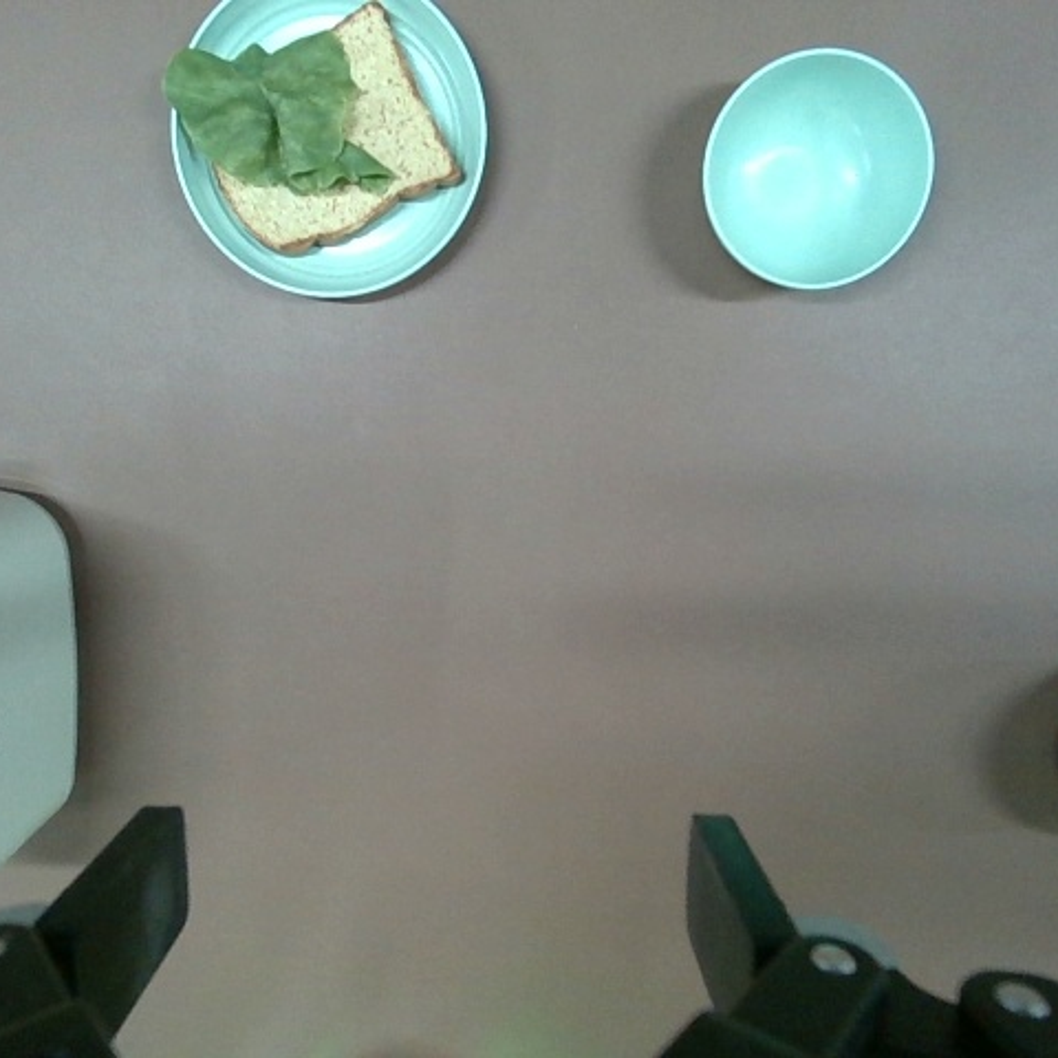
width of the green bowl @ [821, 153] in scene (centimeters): 13.4
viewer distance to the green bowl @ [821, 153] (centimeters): 53.6
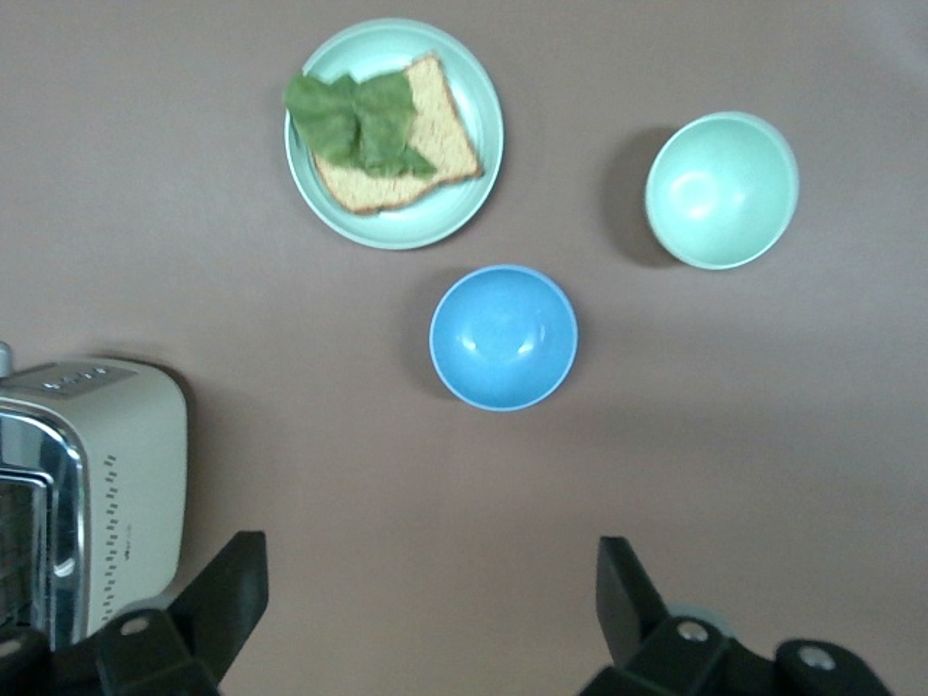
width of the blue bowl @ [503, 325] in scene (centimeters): 13.6
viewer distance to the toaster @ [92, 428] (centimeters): 41.8
